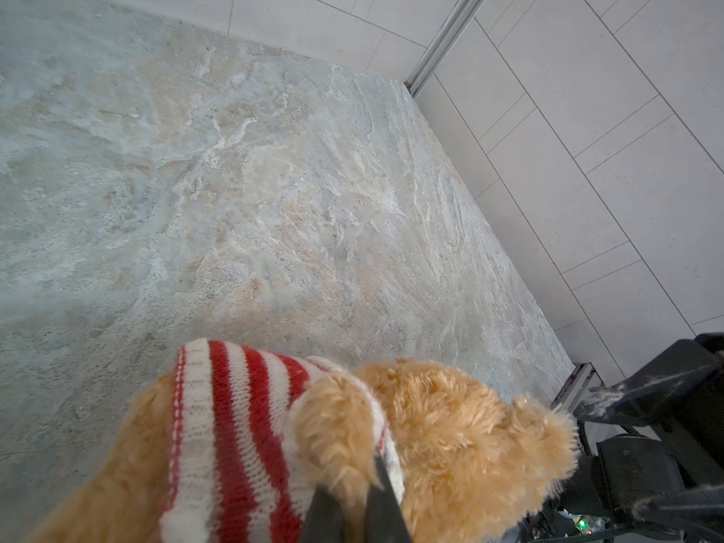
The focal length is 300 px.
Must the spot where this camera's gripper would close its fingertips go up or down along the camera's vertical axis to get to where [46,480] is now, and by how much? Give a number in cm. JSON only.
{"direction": "down", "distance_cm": 6.8}

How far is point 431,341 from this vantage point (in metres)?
0.424

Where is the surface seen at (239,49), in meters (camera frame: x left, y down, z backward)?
(0.190, -0.318, -0.480)

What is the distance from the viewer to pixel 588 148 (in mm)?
590

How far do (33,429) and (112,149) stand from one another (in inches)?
9.53

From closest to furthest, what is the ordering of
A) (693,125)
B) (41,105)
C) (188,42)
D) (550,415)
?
(550,415) → (41,105) → (188,42) → (693,125)

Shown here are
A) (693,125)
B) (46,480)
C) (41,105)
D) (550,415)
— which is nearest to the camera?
(550,415)

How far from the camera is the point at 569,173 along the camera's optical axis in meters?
0.615

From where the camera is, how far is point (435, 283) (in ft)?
1.596

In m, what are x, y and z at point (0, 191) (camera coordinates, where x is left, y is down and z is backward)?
(0.289, -0.061, -0.237)

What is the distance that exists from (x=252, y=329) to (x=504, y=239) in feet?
2.056

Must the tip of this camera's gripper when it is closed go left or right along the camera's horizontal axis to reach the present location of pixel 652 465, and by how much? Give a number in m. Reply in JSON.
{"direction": "right", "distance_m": 0.309}

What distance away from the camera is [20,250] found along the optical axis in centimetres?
22.6

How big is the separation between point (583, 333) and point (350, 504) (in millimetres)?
741

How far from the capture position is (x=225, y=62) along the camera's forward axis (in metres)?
0.451

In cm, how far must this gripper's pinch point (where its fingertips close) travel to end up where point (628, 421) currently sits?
22.5

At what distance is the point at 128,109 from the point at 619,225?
2.524 ft

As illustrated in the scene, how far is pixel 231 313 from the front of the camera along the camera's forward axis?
11.47 inches

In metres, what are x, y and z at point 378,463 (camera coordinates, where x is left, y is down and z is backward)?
(-0.004, 0.047, -0.077)

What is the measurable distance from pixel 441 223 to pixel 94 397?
0.528m

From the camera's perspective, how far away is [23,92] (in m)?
0.281

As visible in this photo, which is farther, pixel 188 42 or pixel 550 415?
pixel 188 42

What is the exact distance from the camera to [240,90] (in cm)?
44.1

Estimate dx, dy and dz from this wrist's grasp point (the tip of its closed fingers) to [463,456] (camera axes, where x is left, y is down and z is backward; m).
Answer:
(-0.048, 0.020, -0.039)

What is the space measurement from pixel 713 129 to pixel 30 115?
855mm

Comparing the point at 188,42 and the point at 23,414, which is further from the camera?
the point at 188,42

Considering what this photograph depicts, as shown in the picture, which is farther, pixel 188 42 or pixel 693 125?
pixel 693 125
